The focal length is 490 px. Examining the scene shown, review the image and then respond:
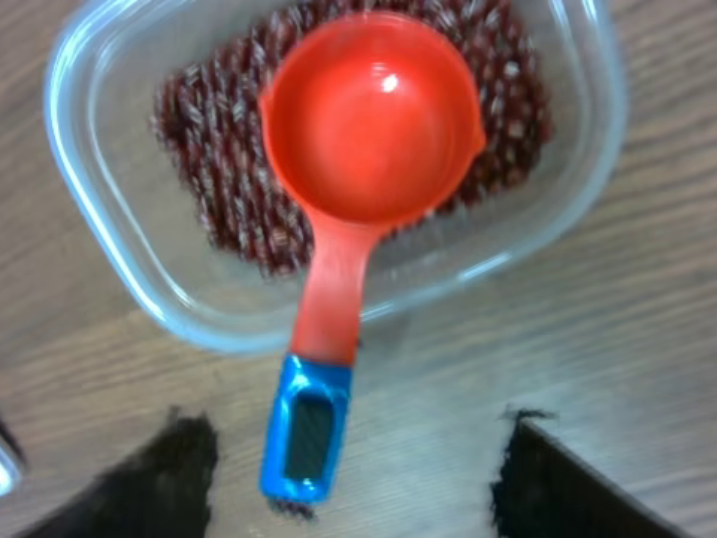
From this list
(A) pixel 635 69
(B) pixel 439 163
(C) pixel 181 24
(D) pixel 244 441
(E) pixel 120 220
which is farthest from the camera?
(D) pixel 244 441

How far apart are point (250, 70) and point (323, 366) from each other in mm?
111

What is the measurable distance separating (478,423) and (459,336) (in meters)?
0.05

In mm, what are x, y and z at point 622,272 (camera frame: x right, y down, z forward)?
(113, 2, 205)

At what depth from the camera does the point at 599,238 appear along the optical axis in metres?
0.20

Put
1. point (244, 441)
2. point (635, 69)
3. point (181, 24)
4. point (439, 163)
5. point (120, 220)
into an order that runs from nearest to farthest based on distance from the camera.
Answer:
1. point (439, 163)
2. point (635, 69)
3. point (181, 24)
4. point (120, 220)
5. point (244, 441)

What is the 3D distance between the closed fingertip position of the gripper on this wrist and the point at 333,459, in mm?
62

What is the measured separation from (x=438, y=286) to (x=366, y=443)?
92 mm

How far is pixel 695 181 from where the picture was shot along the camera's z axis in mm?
190

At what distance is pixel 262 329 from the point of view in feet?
0.79

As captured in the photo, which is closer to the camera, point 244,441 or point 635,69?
point 635,69

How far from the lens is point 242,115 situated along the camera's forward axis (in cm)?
18.5

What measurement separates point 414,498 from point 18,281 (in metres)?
0.24

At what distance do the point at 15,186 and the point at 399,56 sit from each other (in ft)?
0.66

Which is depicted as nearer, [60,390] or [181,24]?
[181,24]

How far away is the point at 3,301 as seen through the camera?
0.26m

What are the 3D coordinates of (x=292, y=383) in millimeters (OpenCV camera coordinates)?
(-20, 35, 147)

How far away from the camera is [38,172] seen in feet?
0.77

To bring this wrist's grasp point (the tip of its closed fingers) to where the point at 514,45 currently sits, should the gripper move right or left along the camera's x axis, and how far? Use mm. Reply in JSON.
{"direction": "right", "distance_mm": 48}

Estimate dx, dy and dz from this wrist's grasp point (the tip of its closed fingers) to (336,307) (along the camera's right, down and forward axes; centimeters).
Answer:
(-0.7, -2.3, 5.1)

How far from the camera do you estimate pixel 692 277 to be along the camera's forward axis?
0.658 feet

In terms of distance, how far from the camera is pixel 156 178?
22.5cm

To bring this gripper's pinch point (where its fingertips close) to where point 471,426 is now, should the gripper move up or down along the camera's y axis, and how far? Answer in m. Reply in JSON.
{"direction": "down", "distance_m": 0.043}

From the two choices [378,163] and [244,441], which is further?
[244,441]

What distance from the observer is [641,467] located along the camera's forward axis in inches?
9.01

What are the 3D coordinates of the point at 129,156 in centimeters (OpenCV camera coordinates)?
(-10.6, -5.2, 22.4)

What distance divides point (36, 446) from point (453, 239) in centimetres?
26.8
